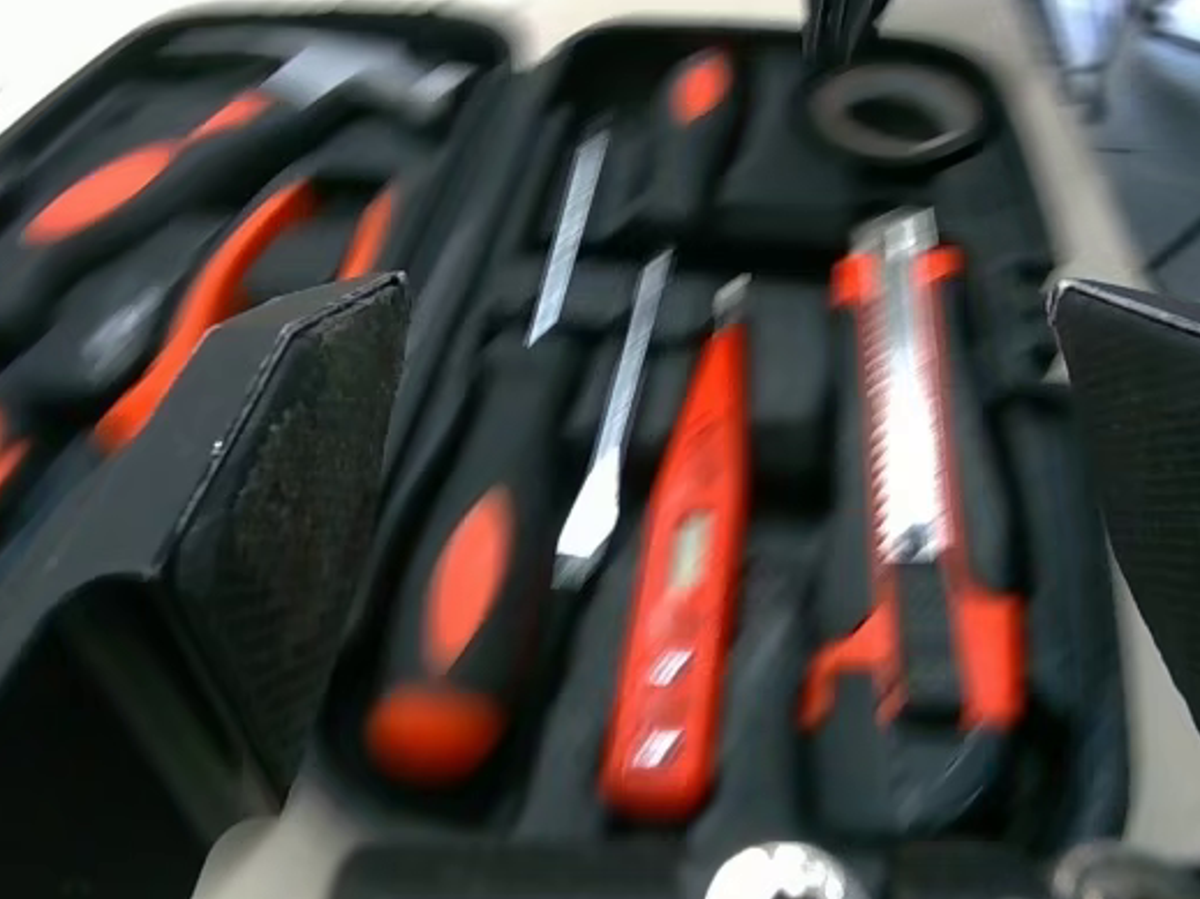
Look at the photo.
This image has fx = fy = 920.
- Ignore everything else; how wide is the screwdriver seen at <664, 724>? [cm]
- 2.0 cm.
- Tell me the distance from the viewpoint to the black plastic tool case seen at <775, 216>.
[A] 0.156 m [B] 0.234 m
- B
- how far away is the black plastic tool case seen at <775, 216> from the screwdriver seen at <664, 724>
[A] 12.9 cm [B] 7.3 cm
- A
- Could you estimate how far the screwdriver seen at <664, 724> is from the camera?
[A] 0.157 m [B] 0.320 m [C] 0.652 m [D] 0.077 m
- A
